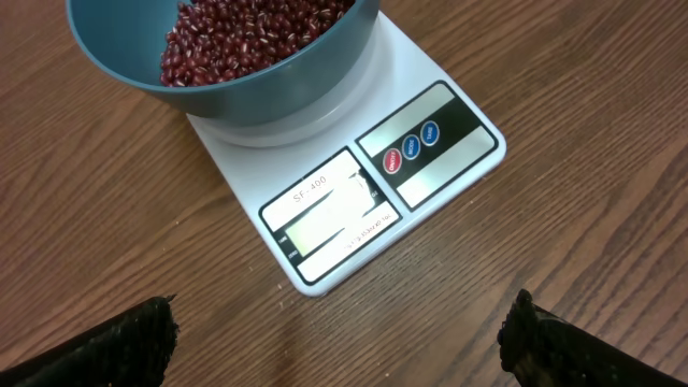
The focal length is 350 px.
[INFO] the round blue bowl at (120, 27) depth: 19.7cm.
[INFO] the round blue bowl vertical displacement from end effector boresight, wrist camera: Up: 7.1cm.
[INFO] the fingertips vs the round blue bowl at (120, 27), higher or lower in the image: Lower.
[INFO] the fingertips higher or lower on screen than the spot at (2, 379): Higher.
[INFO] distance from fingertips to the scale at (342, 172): 12.5cm.
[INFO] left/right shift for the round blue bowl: Left: 12.8cm.
